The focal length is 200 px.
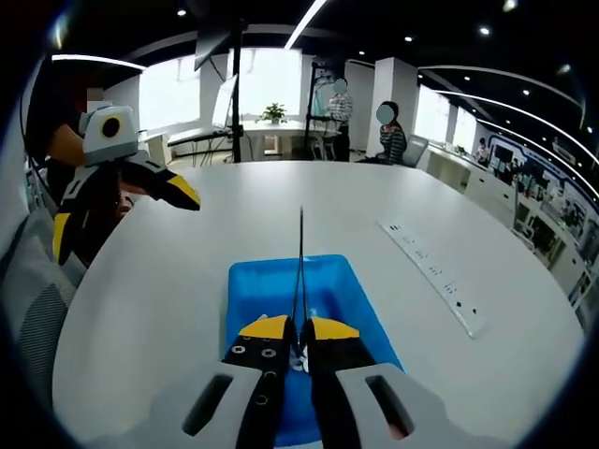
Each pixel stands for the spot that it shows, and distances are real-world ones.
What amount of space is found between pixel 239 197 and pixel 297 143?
2.44 metres

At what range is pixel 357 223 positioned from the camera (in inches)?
14.61

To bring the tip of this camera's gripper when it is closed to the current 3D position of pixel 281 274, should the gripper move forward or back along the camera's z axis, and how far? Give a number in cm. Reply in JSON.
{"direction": "forward", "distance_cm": 7.6}

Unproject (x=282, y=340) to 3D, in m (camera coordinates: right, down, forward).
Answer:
(-0.008, 0.050, 0.078)

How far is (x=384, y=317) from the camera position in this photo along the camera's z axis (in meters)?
0.20

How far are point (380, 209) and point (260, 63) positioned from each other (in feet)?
14.11

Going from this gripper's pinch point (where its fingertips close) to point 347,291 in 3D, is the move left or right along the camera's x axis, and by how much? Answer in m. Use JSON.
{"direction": "right", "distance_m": 0.044}

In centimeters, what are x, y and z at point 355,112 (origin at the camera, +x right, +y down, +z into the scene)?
(121.3, -258.0, 374.2)

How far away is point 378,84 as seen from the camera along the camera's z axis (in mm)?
3123

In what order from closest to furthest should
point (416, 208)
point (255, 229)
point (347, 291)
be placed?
point (347, 291), point (255, 229), point (416, 208)

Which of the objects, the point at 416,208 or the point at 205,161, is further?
the point at 205,161

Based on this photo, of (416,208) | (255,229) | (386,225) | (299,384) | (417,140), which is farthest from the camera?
(417,140)

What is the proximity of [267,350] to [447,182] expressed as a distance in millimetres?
3312

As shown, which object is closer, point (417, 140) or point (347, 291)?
point (347, 291)

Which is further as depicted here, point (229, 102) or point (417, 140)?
point (417, 140)

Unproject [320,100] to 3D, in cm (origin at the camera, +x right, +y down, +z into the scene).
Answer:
(18.7, -120.0, 156.9)

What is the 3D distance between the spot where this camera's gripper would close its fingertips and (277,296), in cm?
9.3

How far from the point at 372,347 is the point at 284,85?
4.42 metres

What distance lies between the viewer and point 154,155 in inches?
117.40

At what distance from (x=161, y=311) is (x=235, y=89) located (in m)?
0.79

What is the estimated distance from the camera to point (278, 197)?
1.447ft

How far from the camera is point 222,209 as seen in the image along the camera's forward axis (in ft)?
1.27

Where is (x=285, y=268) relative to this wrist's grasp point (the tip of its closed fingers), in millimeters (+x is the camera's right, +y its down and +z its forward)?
(-19, -20, 75)

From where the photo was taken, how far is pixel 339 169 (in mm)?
673

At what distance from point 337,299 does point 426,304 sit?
0.418 ft

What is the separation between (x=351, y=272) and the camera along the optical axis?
190 mm

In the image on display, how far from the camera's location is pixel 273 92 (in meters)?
3.33
